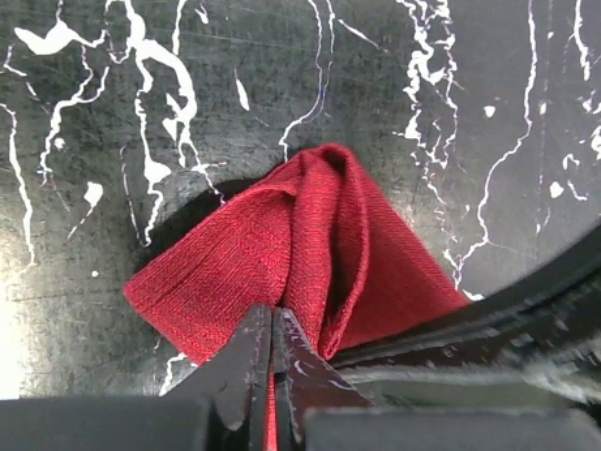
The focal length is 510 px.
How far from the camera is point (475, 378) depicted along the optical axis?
0.116m

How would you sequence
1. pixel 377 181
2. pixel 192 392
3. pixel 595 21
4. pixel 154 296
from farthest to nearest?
pixel 595 21 → pixel 377 181 → pixel 154 296 → pixel 192 392

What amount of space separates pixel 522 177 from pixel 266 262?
0.126 meters

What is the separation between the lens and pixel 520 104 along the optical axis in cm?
21.6

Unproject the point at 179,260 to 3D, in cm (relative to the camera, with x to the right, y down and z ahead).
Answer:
(-3.6, 1.0, 15.1)

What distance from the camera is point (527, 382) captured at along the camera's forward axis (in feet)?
0.354

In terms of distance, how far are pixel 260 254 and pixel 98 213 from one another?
55 mm

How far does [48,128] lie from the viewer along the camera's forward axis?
156 mm

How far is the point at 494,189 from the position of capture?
8.45 inches

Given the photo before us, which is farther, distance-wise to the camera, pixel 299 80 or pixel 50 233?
pixel 299 80

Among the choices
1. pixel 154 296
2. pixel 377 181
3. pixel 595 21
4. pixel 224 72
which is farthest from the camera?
pixel 595 21

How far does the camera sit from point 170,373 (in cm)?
17.3

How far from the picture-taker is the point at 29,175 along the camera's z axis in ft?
0.508

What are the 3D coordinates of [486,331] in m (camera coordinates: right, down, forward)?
(0.046, 0.026, 0.125)

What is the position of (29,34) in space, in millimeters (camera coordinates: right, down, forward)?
(-82, -58, 153)

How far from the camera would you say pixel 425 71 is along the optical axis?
20.0 cm

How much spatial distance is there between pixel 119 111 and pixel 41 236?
0.154 feet

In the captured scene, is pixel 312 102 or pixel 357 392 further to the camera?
pixel 312 102

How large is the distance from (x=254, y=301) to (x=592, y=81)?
18.1 cm

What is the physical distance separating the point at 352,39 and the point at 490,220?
0.093 m

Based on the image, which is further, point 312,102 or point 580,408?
point 312,102

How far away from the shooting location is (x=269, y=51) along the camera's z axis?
0.178 metres

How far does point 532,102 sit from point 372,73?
0.246 feet
